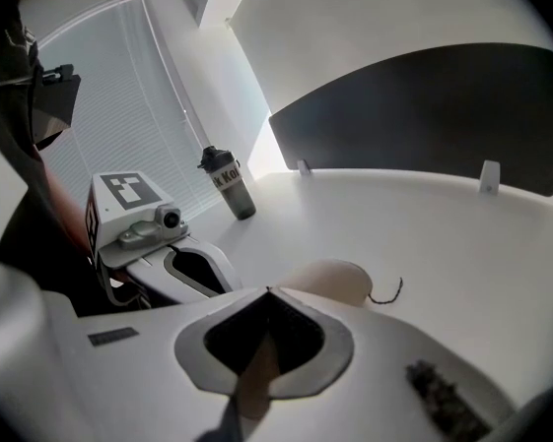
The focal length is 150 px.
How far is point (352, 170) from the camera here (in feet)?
1.323

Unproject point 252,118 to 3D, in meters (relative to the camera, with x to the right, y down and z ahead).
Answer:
(-0.127, -0.562, 0.705)

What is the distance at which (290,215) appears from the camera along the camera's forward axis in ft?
1.120

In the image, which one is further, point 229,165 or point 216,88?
point 216,88

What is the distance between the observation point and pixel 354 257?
18.7 centimetres

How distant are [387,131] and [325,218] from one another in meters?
0.235

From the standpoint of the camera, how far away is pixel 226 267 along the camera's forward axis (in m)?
0.148

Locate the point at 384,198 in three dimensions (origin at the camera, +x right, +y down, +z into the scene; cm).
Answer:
(21.2, -4.2, 25.3)

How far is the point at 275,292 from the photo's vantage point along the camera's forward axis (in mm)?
99

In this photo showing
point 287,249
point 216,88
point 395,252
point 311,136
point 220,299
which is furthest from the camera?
point 216,88

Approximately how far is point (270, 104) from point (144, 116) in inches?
25.20

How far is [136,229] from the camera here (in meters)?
0.096

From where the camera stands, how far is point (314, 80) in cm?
41.5

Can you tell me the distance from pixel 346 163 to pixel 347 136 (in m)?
0.079

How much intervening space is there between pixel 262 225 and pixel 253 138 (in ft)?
2.036

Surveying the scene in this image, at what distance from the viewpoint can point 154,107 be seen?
467 millimetres

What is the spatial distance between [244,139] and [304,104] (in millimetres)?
459

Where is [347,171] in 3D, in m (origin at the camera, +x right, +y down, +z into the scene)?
(0.215, -0.147, 0.412)

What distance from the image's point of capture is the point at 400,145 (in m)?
0.240

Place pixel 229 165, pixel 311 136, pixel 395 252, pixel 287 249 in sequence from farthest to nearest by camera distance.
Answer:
pixel 311 136
pixel 229 165
pixel 287 249
pixel 395 252

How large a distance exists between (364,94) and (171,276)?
433 mm

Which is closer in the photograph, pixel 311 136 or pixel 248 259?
pixel 248 259
